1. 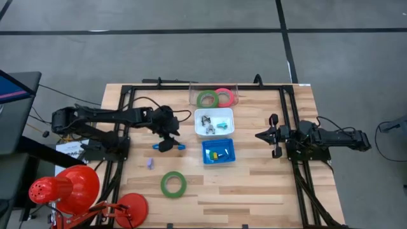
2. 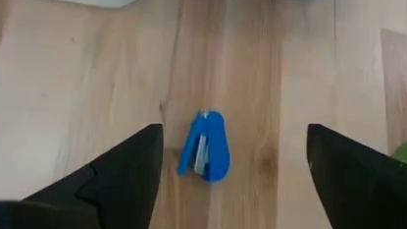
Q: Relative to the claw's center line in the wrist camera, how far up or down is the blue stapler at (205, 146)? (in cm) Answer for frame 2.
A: 4.2 cm down in the wrist view.
